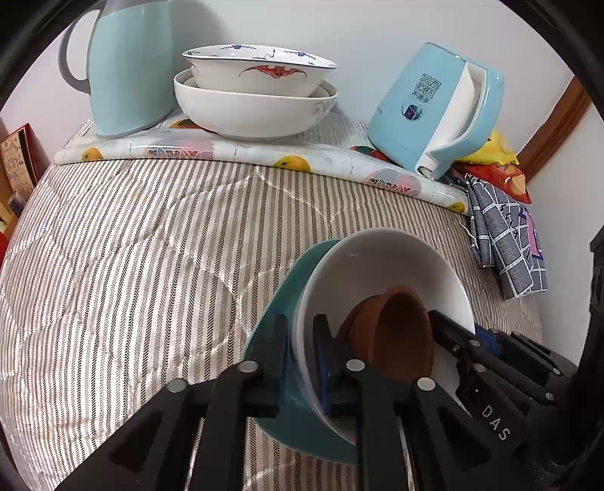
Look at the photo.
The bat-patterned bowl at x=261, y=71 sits 15 cm from the camera.
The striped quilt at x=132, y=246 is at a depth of 16 cm.
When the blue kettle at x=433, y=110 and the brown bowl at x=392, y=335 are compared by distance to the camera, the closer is the brown bowl.
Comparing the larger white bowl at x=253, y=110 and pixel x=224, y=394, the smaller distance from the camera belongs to pixel x=224, y=394.
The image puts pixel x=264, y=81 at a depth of 16 cm.
